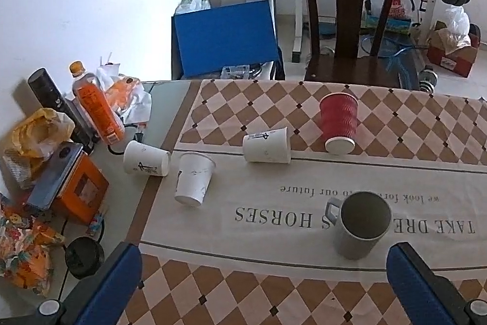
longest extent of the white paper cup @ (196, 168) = 10 centimeters.
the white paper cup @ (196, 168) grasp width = 6 centimeters.
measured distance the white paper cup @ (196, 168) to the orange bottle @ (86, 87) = 31 centimeters.
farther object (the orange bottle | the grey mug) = The orange bottle.
